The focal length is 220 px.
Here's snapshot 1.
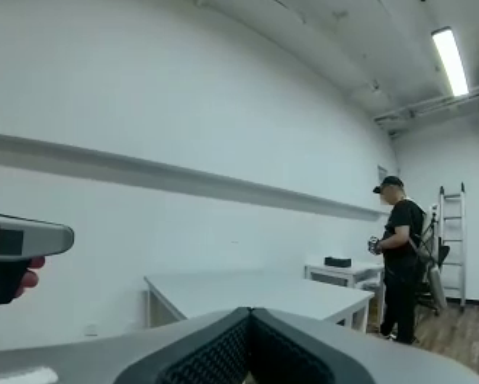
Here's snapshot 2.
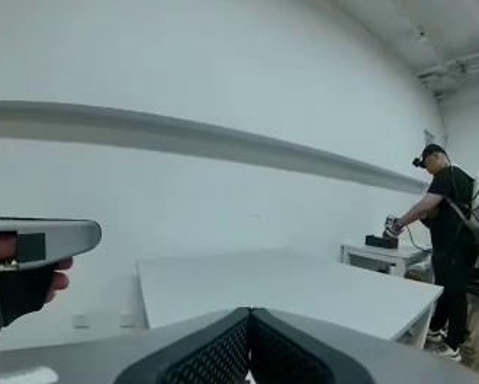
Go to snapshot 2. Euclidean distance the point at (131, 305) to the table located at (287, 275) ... 2.8 ft
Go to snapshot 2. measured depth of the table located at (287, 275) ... 2.8 ft
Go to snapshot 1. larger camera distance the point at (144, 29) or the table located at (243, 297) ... The point at (144, 29)
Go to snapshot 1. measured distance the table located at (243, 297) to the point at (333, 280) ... 4.5 ft
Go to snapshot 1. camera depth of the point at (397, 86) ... 8.3 ft
